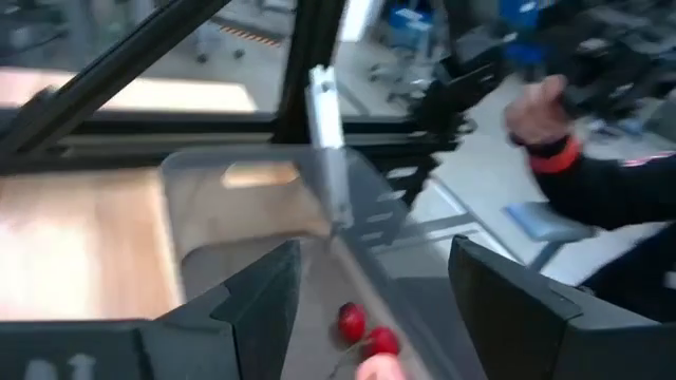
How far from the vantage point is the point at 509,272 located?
0.257 feet

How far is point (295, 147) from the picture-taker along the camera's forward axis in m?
0.25

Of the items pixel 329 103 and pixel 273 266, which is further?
pixel 329 103

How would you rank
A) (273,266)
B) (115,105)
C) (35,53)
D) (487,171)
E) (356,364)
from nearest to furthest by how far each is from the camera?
(273,266), (356,364), (115,105), (35,53), (487,171)

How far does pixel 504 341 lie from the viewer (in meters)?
0.08

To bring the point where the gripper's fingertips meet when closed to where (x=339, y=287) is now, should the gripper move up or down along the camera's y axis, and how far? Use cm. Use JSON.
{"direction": "down", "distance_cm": 5.3}

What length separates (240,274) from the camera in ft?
0.26

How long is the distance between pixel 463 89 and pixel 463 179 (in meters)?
2.04

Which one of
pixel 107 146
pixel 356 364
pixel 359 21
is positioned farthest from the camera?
pixel 359 21

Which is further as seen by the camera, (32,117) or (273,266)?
(32,117)

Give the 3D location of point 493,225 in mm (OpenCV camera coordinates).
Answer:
(898, 186, 2011)

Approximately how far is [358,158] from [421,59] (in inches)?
132.62

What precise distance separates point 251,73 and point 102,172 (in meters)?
2.72

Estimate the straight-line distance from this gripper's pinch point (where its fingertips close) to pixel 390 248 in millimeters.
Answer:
136

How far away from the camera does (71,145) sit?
27.7 centimetres

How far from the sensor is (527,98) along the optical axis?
0.43m

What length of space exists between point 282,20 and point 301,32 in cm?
375.8

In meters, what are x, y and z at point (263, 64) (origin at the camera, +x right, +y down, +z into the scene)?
(-0.687, -1.137, 3.009)

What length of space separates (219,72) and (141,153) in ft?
8.55

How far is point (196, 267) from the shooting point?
242 mm

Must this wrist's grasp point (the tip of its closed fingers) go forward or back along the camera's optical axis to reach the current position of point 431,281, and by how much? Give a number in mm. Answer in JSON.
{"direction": "forward", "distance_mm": 95}

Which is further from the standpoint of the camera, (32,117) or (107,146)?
(107,146)

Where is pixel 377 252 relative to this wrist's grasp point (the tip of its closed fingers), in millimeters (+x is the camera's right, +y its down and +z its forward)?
(17, 25, 148)

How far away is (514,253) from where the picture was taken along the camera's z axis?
1835 mm

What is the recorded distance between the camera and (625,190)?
58.2 centimetres

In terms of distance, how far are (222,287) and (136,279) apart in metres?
0.19

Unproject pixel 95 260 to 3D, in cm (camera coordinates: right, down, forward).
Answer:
(-16.4, 4.4, 22.5)
